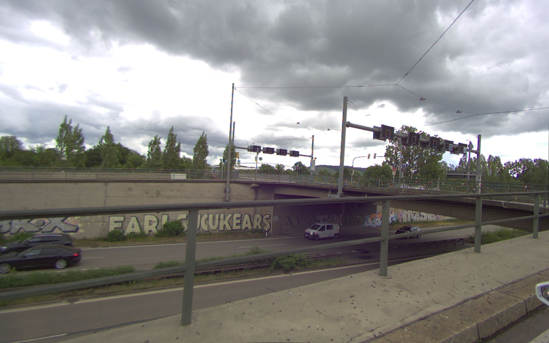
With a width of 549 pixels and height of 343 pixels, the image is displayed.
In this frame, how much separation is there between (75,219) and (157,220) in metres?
7.54

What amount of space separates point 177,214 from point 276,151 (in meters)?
31.1

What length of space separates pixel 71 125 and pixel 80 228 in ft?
52.5

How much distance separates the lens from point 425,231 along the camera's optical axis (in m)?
44.1

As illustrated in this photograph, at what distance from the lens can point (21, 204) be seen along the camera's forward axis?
25.6 m

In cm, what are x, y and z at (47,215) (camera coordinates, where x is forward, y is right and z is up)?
(2650, -2153, -377)

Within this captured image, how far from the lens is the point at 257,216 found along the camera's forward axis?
37.6m

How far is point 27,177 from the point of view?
30.3 metres

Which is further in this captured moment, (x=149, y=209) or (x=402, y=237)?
(x=402, y=237)

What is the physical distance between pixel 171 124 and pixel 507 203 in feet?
154

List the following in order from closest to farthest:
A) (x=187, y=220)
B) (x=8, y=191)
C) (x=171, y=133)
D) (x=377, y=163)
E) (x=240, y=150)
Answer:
(x=8, y=191) < (x=187, y=220) < (x=171, y=133) < (x=240, y=150) < (x=377, y=163)

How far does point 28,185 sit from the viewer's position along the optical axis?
25.8 metres

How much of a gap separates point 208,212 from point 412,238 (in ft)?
89.1

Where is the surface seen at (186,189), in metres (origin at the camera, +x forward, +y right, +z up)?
(32.92, -10.57, -1.85)

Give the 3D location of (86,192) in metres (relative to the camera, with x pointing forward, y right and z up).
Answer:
(28.04, -18.94, -1.84)

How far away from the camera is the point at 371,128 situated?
27.0m

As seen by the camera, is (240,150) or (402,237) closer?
(402,237)

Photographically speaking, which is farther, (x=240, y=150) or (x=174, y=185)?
(x=240, y=150)

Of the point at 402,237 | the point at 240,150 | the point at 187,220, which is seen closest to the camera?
the point at 187,220

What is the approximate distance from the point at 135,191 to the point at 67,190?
5861 millimetres

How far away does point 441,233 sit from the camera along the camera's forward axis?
42.8m

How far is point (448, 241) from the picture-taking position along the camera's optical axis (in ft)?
118

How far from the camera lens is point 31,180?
25876 mm
